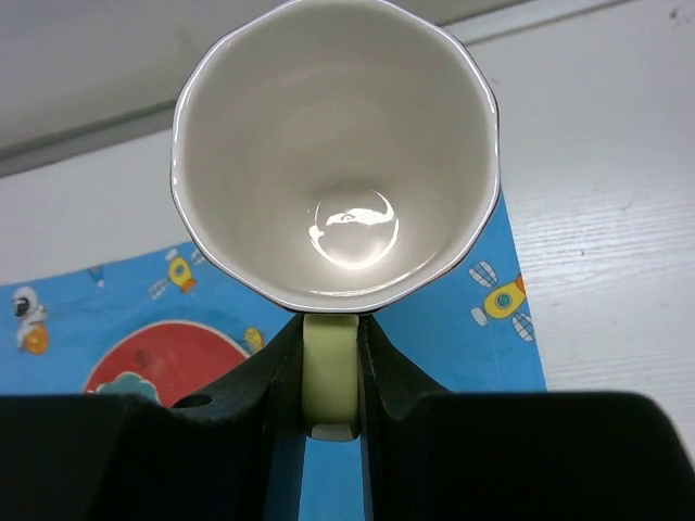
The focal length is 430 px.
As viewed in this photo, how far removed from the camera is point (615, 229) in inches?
11.85

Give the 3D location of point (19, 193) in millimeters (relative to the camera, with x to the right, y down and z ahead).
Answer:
(-376, -80, 482)

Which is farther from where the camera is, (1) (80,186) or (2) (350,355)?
(1) (80,186)

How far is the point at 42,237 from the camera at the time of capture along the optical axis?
45.9 centimetres

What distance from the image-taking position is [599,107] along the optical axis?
1.044 feet

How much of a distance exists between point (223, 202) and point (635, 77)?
1.109 ft

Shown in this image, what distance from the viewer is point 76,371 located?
41.2 centimetres

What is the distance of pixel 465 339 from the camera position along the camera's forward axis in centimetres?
31.6

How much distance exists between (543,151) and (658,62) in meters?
0.102

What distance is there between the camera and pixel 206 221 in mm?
108

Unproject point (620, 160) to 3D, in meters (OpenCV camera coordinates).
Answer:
(0.196, -0.075, 0.308)

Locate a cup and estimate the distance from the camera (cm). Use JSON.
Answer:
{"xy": [335, 152], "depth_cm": 14.4}

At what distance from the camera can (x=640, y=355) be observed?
28.3cm

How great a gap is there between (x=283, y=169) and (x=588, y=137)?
0.274 m

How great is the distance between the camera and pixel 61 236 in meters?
0.452

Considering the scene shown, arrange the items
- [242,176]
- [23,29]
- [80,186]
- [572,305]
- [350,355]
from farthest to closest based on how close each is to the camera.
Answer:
[80,186] > [23,29] > [572,305] > [242,176] > [350,355]

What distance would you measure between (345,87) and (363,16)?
0.070 ft
